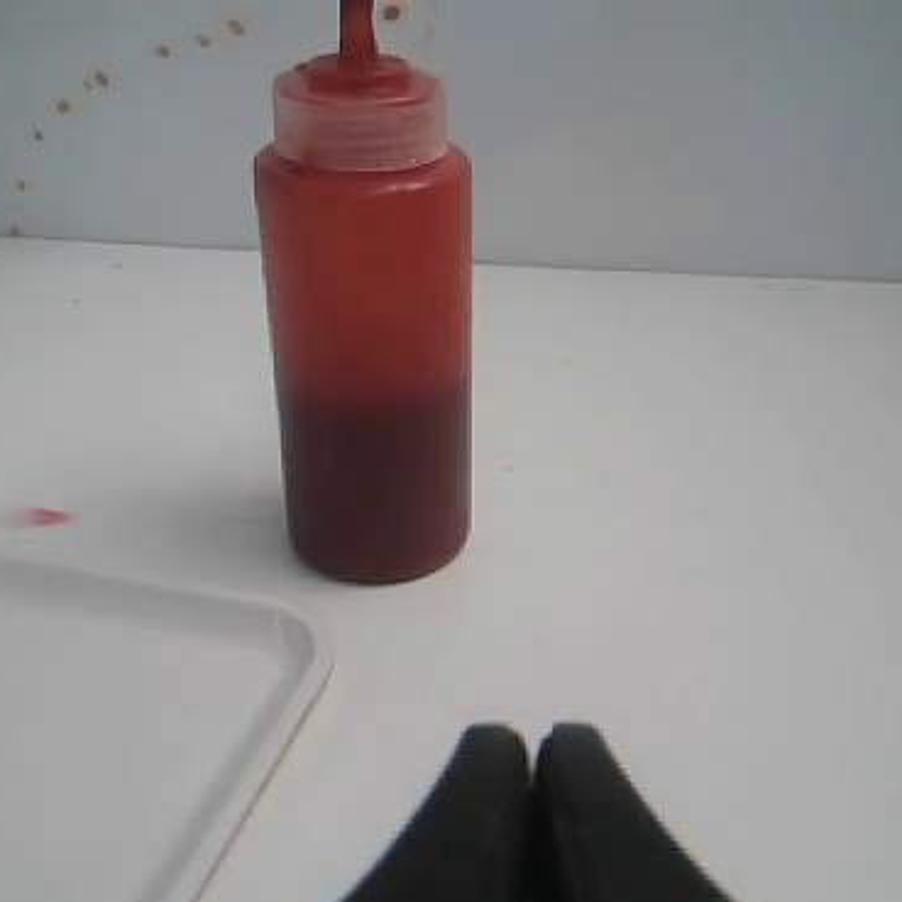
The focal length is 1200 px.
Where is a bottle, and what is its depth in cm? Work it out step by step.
Pixel: (358, 182)
Edges: (267, 292), (470, 292)
Size in the image = 470 - 267 = 203 px
Physical size ≈ 6.8 cm
Distance = focal length * physical size / size in the image = 1200 * 6.8 / 203 = 40.2 cm
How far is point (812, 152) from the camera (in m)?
0.670
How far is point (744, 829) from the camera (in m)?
0.355
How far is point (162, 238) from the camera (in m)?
0.731
